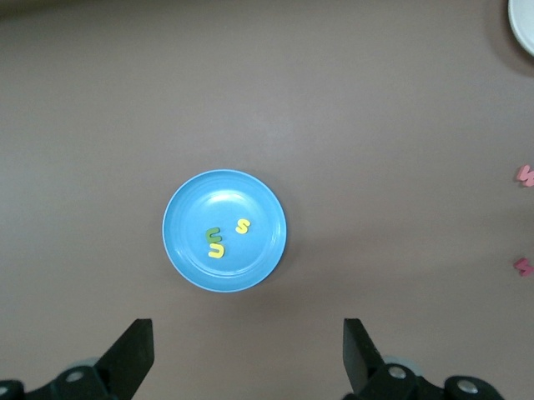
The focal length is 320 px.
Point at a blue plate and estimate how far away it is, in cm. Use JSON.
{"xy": [219, 197], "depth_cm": 53.0}
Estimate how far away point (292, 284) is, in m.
0.54
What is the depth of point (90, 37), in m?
0.52
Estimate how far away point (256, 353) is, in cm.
55.3
